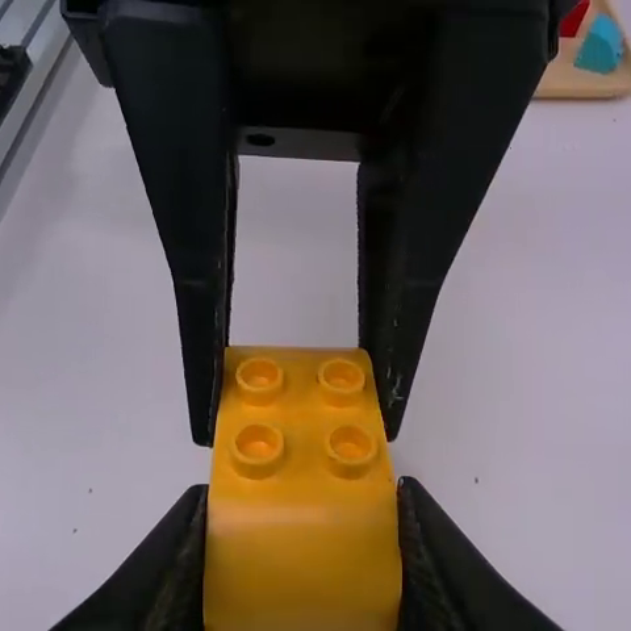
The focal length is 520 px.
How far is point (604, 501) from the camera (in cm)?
26.6
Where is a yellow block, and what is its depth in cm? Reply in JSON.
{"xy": [301, 513], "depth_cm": 8.5}
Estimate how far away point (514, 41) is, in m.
0.083
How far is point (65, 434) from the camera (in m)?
0.293
